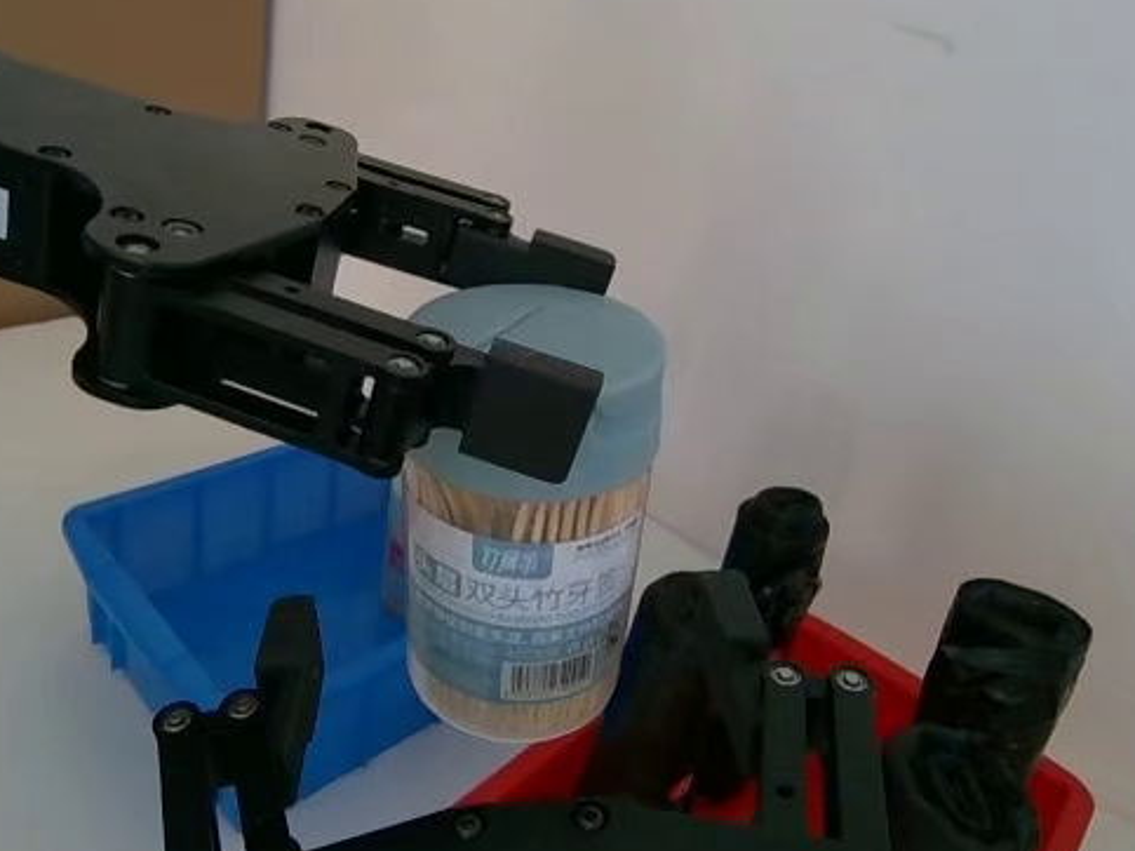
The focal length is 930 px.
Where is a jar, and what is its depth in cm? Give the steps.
Position in the image: (520, 563)
Endpoints: (407, 506), (642, 521)
Size in pixels = √((642 − 407)² + (521 − 506)²) = 235 px
Real size ≈ 4.3 cm
Distance = focal length × real size ÷ size in pixels = 930 × 4.3 ÷ 235 = 17.0 cm
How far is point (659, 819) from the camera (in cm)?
11.1
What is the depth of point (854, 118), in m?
0.503
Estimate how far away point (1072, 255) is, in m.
0.441
